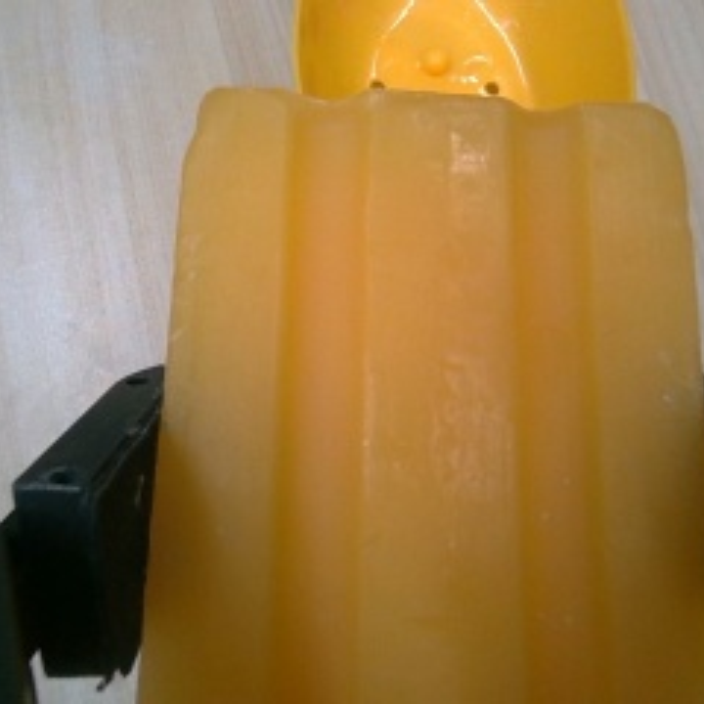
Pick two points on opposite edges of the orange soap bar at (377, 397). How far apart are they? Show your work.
True size: about 6.5 cm
Opposite edges: (165, 397), (702, 397)
Size in pixels = 702 - 165 = 537 px
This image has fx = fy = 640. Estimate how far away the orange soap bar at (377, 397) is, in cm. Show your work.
Distance from the camera = focal length * true size / size in pixels = 640 * 6.5 / 537 = 7.7 cm
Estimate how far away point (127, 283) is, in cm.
18.8
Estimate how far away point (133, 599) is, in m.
0.073
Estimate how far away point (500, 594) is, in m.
0.071
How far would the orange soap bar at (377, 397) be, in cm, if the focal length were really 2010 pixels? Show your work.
Distance from the camera = focal length * true size / size in pixels = 2010 * 6.5 / 537 = 24.3 cm
